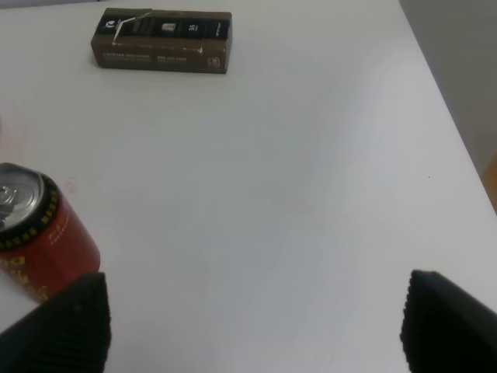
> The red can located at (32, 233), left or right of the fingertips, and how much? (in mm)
143 mm left, approximately.
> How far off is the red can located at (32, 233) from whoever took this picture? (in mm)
The red can located at (32, 233) sits about 305 mm away.
